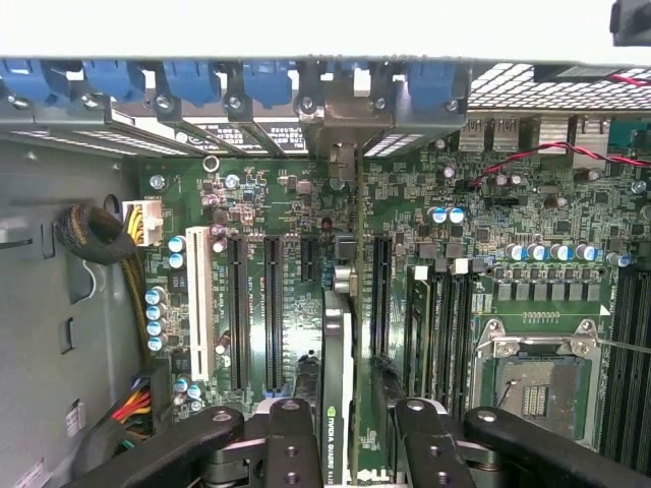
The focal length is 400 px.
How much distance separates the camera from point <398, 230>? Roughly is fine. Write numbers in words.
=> twenty-three centimetres
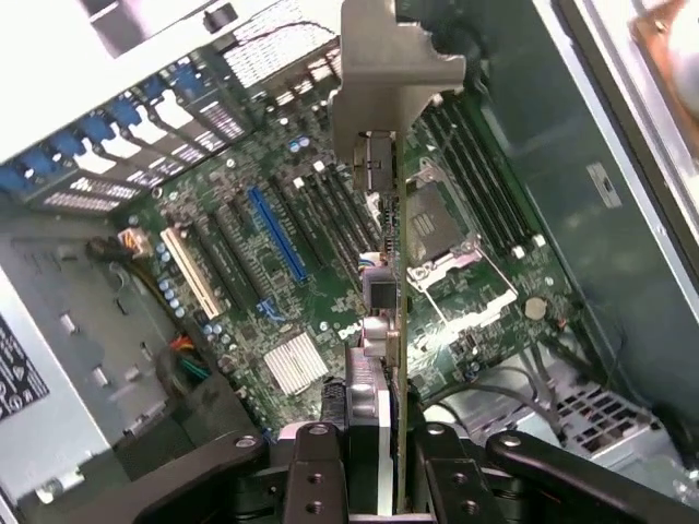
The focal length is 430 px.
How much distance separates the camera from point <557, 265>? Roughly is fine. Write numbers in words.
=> thirty-eight centimetres
